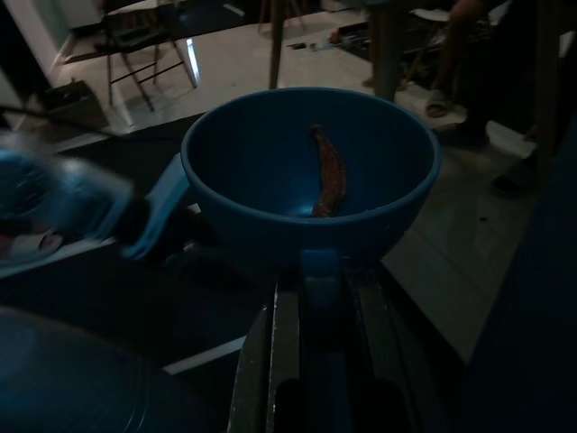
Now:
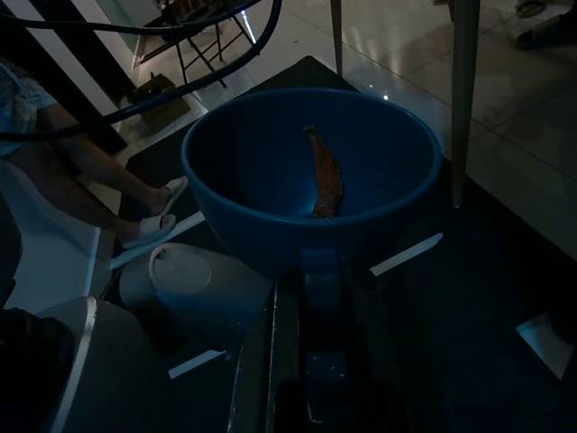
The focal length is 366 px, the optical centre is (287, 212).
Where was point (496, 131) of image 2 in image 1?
hidden
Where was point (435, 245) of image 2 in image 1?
hidden
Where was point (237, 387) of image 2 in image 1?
on the gripper
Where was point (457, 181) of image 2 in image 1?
hidden
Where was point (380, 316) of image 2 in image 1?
on the gripper
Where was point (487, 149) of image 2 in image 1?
hidden
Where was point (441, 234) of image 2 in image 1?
hidden
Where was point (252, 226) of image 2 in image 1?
on the gripper
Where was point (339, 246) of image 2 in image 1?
on the gripper
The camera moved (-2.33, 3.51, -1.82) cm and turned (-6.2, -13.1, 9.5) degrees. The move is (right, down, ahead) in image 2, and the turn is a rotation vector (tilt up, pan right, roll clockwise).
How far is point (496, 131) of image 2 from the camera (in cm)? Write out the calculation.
Same point in image 1: hidden, so can't triangulate
Estimated depth ≈ 108.0 cm
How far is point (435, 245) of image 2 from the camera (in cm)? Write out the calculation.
Same point in image 1: hidden, so can't triangulate
Estimated depth ≈ 91.8 cm
